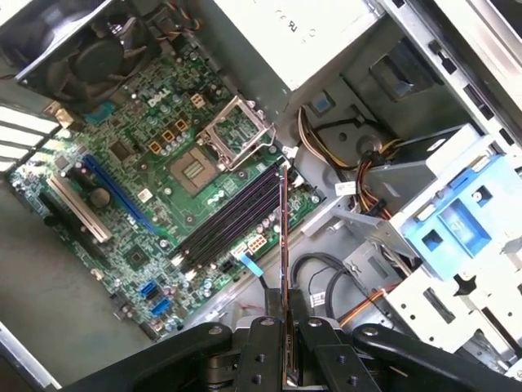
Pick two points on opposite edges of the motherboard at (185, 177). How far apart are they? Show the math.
Actual size ≈ 25.0 cm
Opposite edges: (82, 261), (262, 116)
Size in pixels = √((262 − 82)² + (261 − 116)²) = 231 px
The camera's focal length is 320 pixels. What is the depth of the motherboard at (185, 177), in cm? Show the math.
Depth = focal length × actual size / size in pixels = 320 × 25.0 / 231 = 34.6 cm
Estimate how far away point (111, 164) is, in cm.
34.8
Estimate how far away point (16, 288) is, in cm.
26.1
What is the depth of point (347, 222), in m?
0.345
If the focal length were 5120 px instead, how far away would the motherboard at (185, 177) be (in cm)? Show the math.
Depth = focal length × actual size / size in pixels = 5120 × 25.0 / 231 = 554.1 cm
